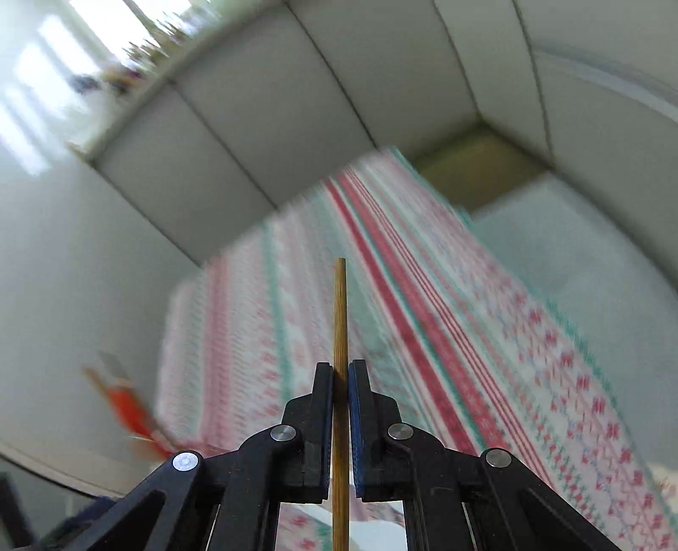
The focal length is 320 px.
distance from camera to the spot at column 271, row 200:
1.038 meters
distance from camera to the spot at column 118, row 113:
0.671 meters
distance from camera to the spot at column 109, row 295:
0.679 meters
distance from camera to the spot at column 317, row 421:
0.073 meters
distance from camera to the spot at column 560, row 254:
0.614 meters
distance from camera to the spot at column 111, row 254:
0.735 meters
